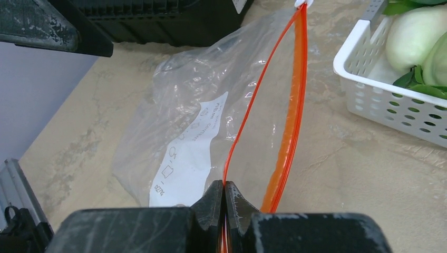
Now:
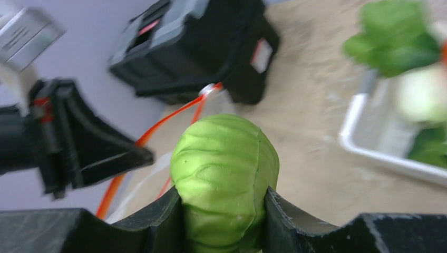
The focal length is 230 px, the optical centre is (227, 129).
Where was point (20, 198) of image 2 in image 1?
out of view
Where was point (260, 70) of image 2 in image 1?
[238, 9]
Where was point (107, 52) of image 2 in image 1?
out of view
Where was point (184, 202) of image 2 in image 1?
on the gripper
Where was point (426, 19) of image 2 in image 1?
out of view
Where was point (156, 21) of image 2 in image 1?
out of view
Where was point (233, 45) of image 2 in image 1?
out of view
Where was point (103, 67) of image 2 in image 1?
out of view
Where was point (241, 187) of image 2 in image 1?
moved
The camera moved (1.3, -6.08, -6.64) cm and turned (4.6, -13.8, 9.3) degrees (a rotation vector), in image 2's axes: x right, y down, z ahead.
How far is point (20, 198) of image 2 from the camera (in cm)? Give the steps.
Match in image 1: out of view, so can't triangulate
Depth ≈ 58.9 cm
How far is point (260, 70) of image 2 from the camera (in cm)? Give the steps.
Match in image 1: (238, 9)
Lens distortion: small
Without the rotation = (238, 9) rotated by (-4.6, 13.8, -9.3) degrees = (275, 24)
Disparity in y = 24 - 70 = -46 px
Pixels from centre = 24 - 129 = -105 px
Depth = (focal length · move down - pixels from centre · move ahead) / disparity = (230 · (-6.08) - (-105) · (-6.64)) / (-46) = (-1398.4 - 697.2) / (-46) = -2095.6 / (-46) = 45.6 cm
